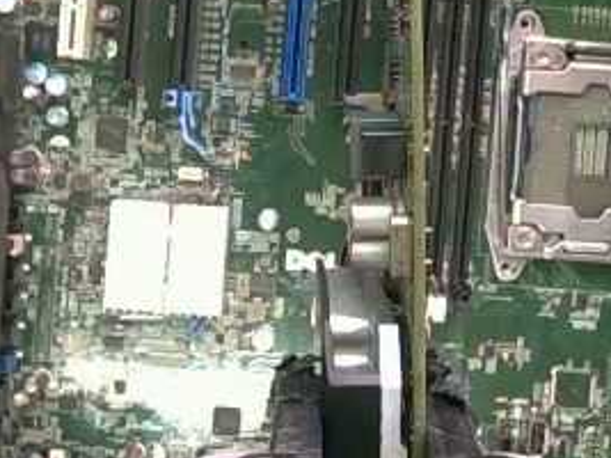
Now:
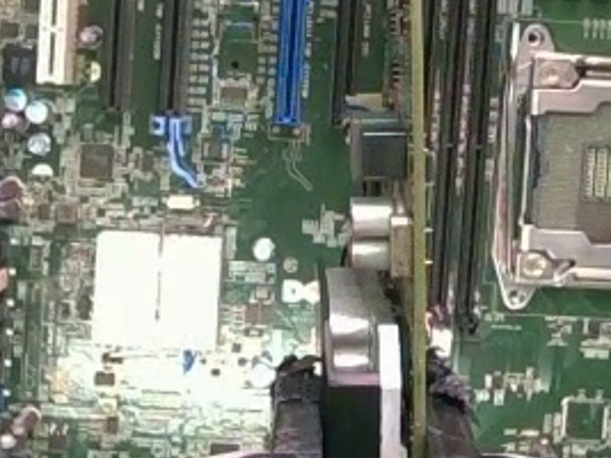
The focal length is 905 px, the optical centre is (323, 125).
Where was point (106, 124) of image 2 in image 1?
[121, 99]
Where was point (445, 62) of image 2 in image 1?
[442, 44]
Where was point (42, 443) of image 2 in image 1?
[52, 403]
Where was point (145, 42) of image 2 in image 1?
[160, 21]
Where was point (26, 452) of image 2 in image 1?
[37, 412]
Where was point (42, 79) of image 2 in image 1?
[62, 52]
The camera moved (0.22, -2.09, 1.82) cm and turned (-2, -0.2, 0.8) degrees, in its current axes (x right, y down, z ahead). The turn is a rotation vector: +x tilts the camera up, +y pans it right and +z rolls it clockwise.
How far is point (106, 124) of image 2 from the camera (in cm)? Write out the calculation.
Same point in image 1: (121, 99)
Lens distortion: small
Corrected for the turn = (121, 99) rotated by (2, 0.2, -0.8) degrees = (123, 70)
Shift in y = 70 - 124 = -54 px
Pixels from centre = 70 - 125 = -55 px
Depth = (focal length × move down - pixels from centre × move ahead) / shift = (905 × (-2.09) - (-55) × 1.82) / (-54) = (-1891.45 - (-100.1)) / (-54) = -1791.35 / (-54) = 33.2 cm
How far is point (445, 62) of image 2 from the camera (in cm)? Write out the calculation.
Same point in image 1: (442, 44)
Lens distortion: small
Corrected for the turn = (442, 44) rotated by (2, 0.2, -0.8) degrees = (444, 10)
Shift in y = 10 - 62 = -52 px
Pixels from centre = 10 - 125 = -115 px
Depth = (focal length × move down - pixels from centre × move ahead) / shift = (905 × (-2.09) - (-115) × 1.82) / (-52) = (-1891.45 - (-209.3)) / (-52) = -1682.15 / (-52) = 32.3 cm
